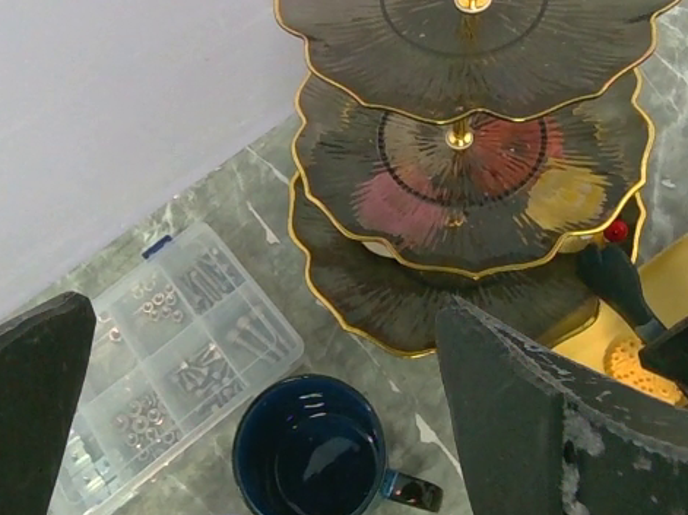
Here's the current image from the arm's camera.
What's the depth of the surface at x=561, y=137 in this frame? Looks like 383 millimetres.
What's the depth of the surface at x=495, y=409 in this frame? Looks like 113 millimetres.
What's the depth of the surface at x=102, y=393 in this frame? Looks like 438 millimetres.
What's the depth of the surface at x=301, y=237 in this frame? Looks like 477 millimetres.
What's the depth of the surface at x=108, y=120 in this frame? Looks like 455 millimetres.
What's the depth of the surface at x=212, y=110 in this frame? Looks like 512 millimetres.
